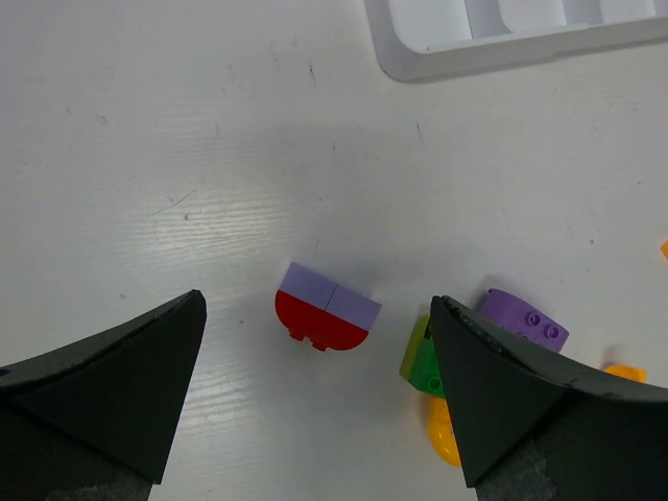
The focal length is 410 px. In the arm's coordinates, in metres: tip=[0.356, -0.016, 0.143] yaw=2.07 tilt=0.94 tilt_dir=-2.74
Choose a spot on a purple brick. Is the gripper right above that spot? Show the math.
Purple brick: at (524, 318)
Going straight down, the gripper lands at: (301, 290)
Gap right in the image ≈ 0.147 m
Gap up in the image ≈ -0.016 m
Image right, in the arm's axes = (cos(yaw), sin(yaw)) = (cos(2.07), sin(2.07)) = (-0.479, 0.878)
Image up, in the arm's axes = (-sin(yaw), cos(yaw)) = (-0.878, -0.479)
Move = gap right × image right + gap up × image up = 0.147 × (-0.479, 0.878) + (-0.016) × (-0.878, -0.479) = (-0.056, 0.137) m
New position = tip + move = (0.356, -0.016) + (-0.056, 0.137) = (0.300, 0.121) m
Length of the move = √((-0.056)² + 0.137²) = 0.148 m
Lined up (within 0.02 m)? 0.148 ≥ 0.02, so no
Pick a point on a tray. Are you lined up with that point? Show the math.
Tray: at (511, 36)
Going straight down, the gripper lands at: (301, 290)
Gap right in the image ≈ 0.133 m
Gap up in the image ≈ 0.168 m
Image right, in the arm's axes = (cos(yaw), sin(yaw)) = (cos(2.07), sin(2.07)) = (-0.479, 0.878)
Image up, in the arm's axes = (-sin(yaw), cos(yaw)) = (-0.878, -0.479)
Move = gap right × image right + gap up × image up = 0.133 × (-0.479, 0.878) + 0.168 × (-0.878, -0.479) = (-0.211, 0.036) m
New position = tip + move = (0.356, -0.016) + (-0.211, 0.036) = (0.145, 0.020) m
Length of the move = √((-0.211)² + 0.036²) = 0.214 m
Lined up (within 0.02 m)? 0.214 ≥ 0.02, so no
